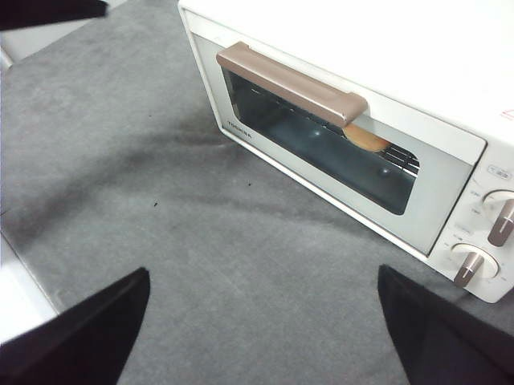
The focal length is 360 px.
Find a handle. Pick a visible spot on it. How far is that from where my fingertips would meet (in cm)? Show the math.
Where the fingertips would meet: at (266, 278), depth ≈ 12.3 cm
Handle: at (336, 106), depth ≈ 25.7 cm
Forward = object depth − fingertip depth = 25.7 − 12.3 = 13.4 cm
Right of the fingertips ≈ 5.1 cm
Down from the fingertips ≈ -9.0 cm
Straight-line distance = √(forward² + right² + down²) = √(13.4² + 5.1² + (-9.0)²) = 16.9 cm
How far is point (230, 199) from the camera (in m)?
0.459
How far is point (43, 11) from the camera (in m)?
0.277
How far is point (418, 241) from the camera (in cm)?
34.1
